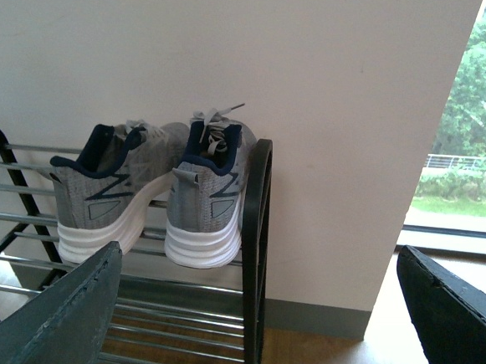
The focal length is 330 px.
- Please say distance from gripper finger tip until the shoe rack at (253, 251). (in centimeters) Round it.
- around 28 centimetres
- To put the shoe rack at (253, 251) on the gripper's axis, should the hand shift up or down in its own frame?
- down
